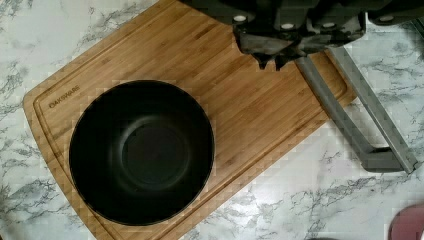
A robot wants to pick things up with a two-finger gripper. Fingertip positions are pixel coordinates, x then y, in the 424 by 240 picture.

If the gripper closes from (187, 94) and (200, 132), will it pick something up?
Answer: No

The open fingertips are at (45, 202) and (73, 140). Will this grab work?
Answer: No

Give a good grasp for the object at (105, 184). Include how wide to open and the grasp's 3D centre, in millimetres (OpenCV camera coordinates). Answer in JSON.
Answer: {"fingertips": [[98, 94], [135, 129]], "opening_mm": 69, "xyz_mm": [-129, -7, 398]}

